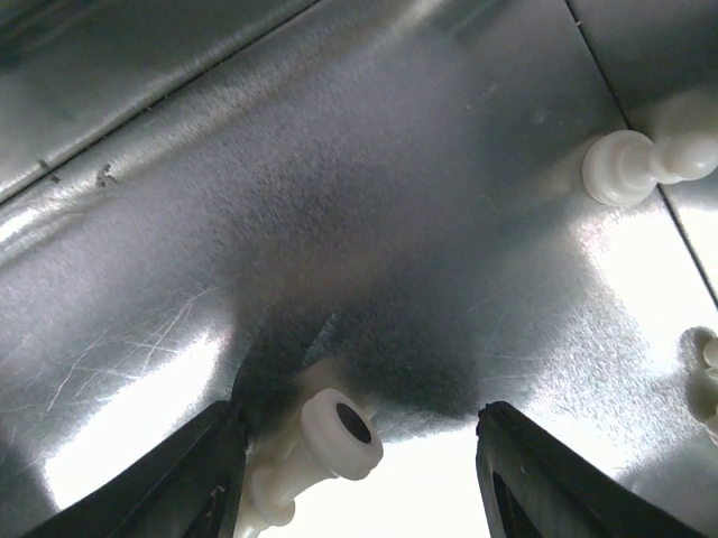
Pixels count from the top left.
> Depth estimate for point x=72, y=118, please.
The depth is 8.6 centimetres.
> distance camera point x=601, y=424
Approximately 10.7 centimetres.
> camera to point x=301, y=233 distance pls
About 9.4 centimetres from the camera.
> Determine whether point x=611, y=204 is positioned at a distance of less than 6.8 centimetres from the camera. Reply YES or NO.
NO
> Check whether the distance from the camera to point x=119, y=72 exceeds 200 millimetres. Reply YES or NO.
NO
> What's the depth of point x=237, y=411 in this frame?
Its depth is about 9.5 centimetres.
